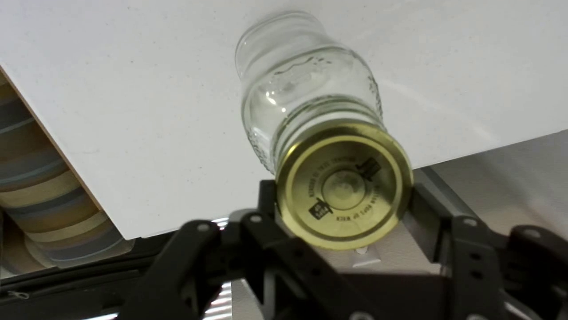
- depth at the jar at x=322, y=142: 14.5 centimeters
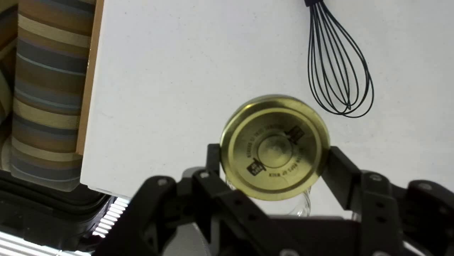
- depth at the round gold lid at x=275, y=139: 15.7 centimeters
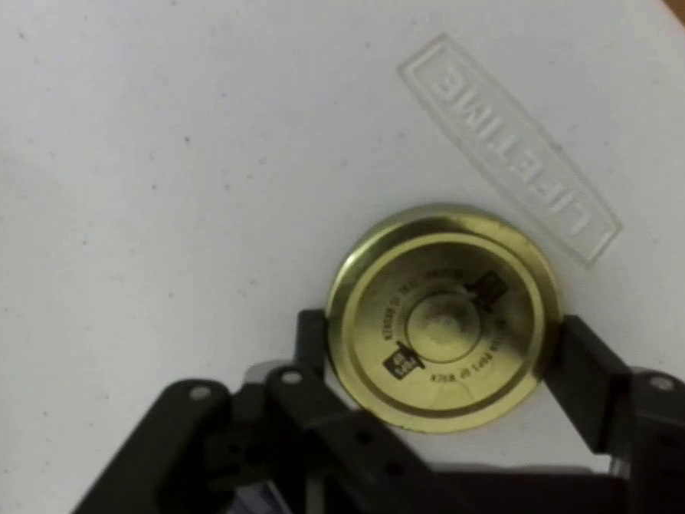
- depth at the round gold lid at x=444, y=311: 15.3 centimeters
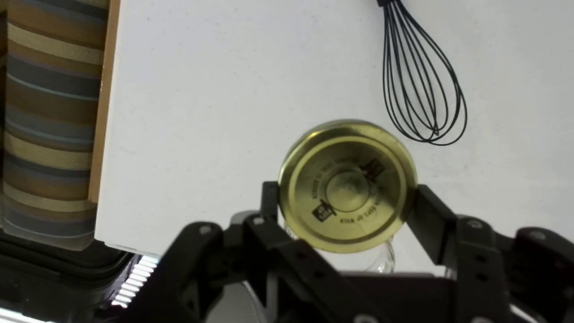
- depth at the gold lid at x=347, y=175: 15.6 centimeters
